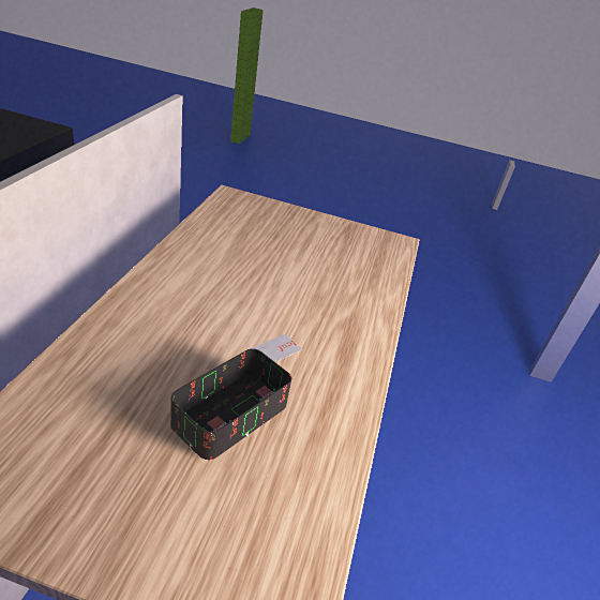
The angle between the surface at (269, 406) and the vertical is 0°.
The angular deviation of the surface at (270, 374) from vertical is 0°.
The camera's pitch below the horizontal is 36°.
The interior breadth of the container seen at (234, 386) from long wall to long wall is 99 mm.
